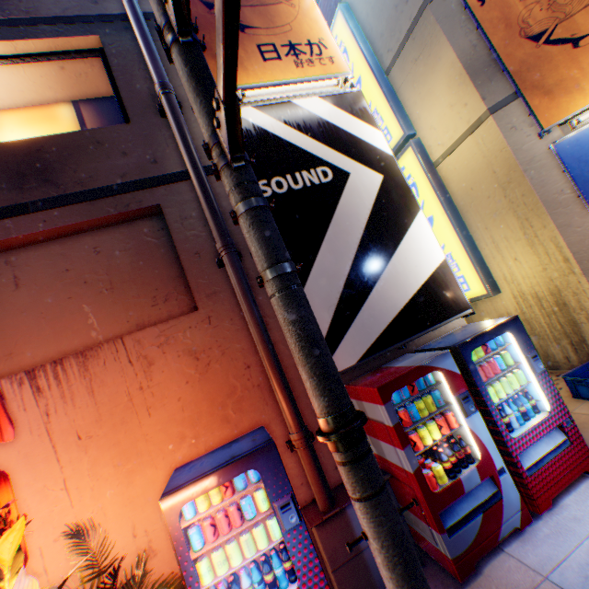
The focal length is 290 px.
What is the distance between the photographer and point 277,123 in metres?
4.70

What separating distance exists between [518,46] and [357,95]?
3.54m

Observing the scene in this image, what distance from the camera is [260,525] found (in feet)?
9.25

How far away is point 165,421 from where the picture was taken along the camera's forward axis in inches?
138

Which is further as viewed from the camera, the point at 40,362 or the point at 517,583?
the point at 40,362

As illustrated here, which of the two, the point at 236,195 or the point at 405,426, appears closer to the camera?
the point at 236,195

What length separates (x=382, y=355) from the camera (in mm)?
4344

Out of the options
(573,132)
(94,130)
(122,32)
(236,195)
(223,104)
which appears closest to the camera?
(223,104)

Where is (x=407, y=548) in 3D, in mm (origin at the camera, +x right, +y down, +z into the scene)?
(556, 1255, 1452)

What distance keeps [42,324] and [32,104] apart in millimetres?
4165

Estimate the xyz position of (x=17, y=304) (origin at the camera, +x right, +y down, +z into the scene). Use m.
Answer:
(-3.48, 0.12, 3.71)

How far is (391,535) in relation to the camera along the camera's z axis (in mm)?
1443

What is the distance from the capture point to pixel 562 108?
217 inches

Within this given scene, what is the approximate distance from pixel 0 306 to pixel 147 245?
73.0 inches

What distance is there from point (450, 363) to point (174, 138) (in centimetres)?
496

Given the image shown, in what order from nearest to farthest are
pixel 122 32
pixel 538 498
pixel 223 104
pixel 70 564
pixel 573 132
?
1. pixel 223 104
2. pixel 70 564
3. pixel 538 498
4. pixel 122 32
5. pixel 573 132

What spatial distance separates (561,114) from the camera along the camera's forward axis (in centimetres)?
552

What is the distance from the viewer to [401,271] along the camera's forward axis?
4547mm

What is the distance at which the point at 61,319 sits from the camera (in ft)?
12.4

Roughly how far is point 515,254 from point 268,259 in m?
7.22

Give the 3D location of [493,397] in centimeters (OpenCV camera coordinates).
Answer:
(252, 130, 372)

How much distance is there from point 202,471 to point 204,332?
1.61 m

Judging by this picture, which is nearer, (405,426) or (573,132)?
(405,426)
